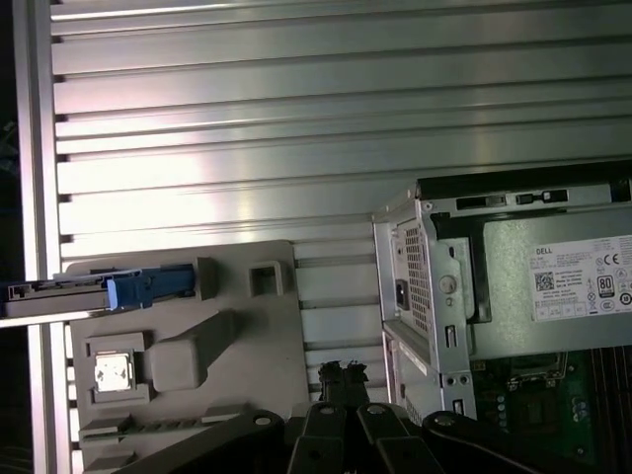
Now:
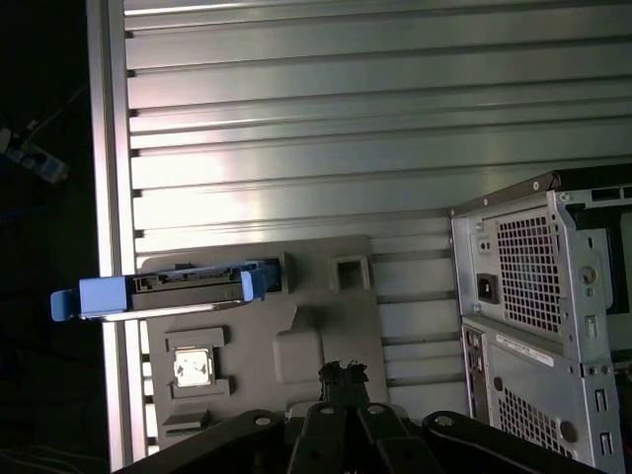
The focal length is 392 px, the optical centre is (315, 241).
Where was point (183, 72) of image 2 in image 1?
[109, 78]
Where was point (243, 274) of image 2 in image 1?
[109, 282]
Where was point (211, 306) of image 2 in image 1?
[88, 314]
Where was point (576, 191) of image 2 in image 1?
[440, 199]
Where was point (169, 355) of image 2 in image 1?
[90, 360]
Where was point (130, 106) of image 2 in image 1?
[57, 111]
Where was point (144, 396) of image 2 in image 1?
[69, 400]
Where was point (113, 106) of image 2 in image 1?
[39, 111]
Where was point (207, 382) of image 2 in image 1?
[127, 387]
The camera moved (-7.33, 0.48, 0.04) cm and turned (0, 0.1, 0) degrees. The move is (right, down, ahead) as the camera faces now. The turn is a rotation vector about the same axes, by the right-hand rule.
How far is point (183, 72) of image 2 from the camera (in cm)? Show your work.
Match in image 1: (109, 78)
Lens distortion: small
With the camera's turn undone = (109, 78) rotated by (0, -0.1, 0) degrees = (108, 78)
Parallax in x = 108 - 183 = -75 px
Pixels from centre = 108 - 315 = -207 px
Depth = (focal length * move right - pixels from centre * move ahead) / parallax = (392 * (-7.33) - (-207) * 0.04) / (-75) = (-2873.36 - (-8.28)) / (-75) = -2865.08 / (-75) = 38.2 cm
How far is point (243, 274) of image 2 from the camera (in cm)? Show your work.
Match in image 1: (109, 282)
Lens distortion: small
With the camera's turn undone = (109, 282) rotated by (0, -0.1, 0) degrees = (108, 282)
Parallax in x = 108 - 243 = -135 px
Pixels from centre = 108 - 315 = -207 px
Depth = (focal length * move right - pixels from centre * move ahead) / parallax = (392 * (-7.33) - (-207) * 0.04) / (-135) = (-2873.36 - (-8.28)) / (-135) = -2865.08 / (-135) = 21.2 cm
